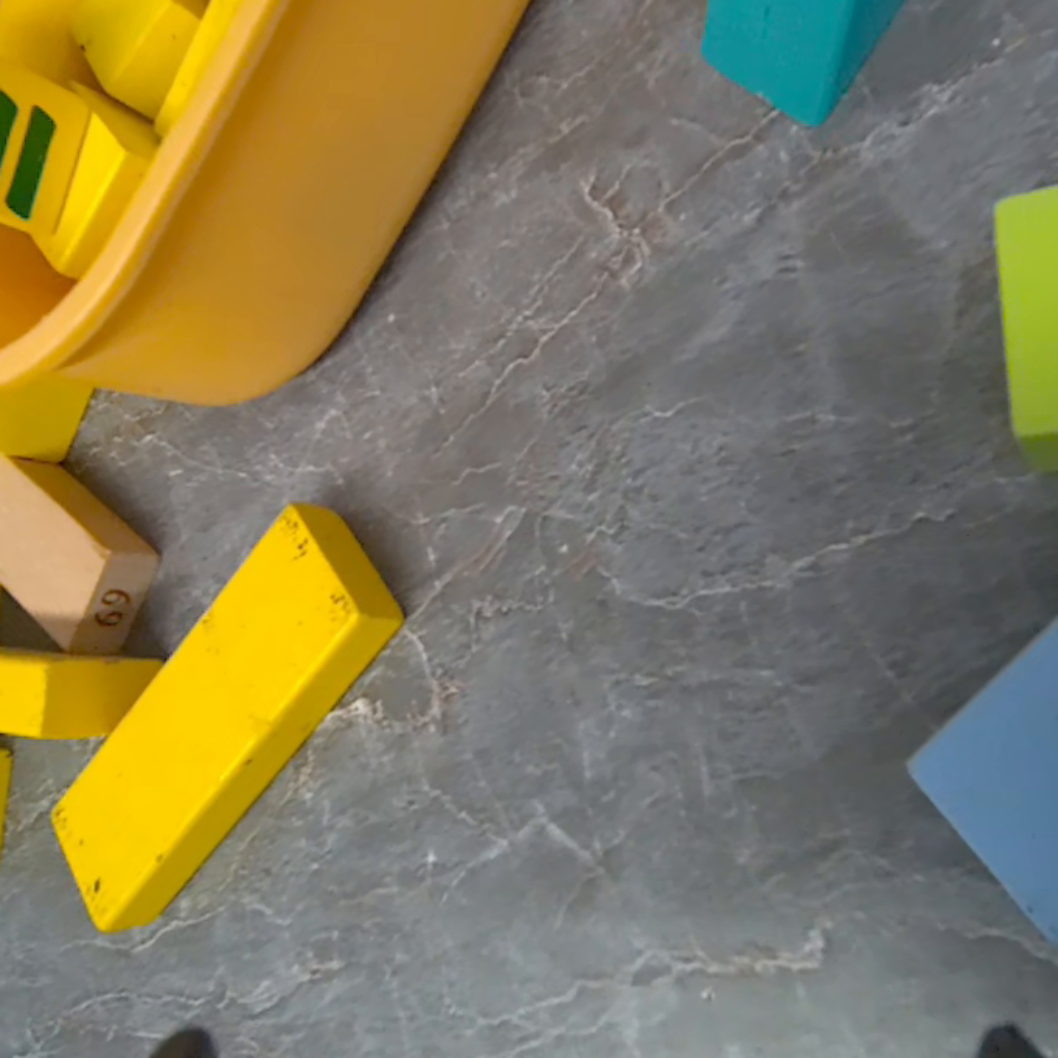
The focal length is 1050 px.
How long do you think the wide yellow block at (x=300, y=622) is? Round it. 9 centimeters.
Do you know how wide the wide yellow block at (x=300, y=622) is? Round it. 3 centimeters.
